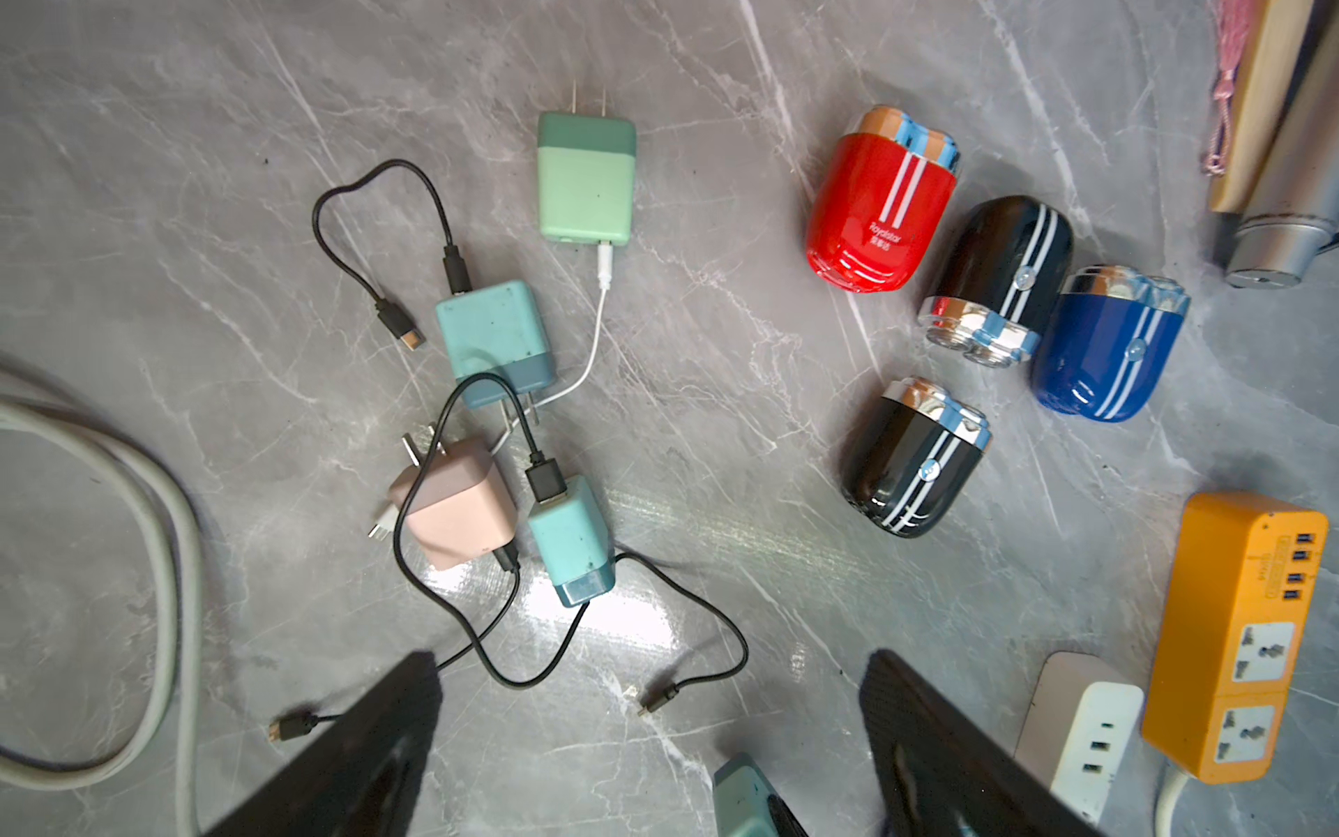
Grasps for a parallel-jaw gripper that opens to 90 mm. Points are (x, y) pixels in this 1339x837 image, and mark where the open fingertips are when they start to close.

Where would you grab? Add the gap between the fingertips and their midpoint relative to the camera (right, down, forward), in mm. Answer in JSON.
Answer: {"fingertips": [[673, 656], [701, 693]], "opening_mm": 28, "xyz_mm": [18, 137, 262]}

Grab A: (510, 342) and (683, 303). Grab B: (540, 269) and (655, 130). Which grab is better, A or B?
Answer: B

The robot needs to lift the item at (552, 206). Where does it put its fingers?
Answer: [[520, 225], [653, 232]]

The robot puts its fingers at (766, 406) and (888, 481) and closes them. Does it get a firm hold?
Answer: No

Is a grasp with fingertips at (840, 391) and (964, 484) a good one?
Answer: Yes

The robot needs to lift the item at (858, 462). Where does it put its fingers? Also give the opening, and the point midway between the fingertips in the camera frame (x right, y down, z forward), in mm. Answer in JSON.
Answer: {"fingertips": [[849, 529], [940, 374]], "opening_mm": 90, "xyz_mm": [127, 20, 249]}

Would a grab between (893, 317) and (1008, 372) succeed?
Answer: Yes

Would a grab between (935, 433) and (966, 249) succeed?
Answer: No

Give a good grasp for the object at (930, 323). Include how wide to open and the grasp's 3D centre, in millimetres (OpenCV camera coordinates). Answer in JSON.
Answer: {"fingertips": [[965, 379], [994, 190]], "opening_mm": 89, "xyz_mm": [166, -59, 240]}

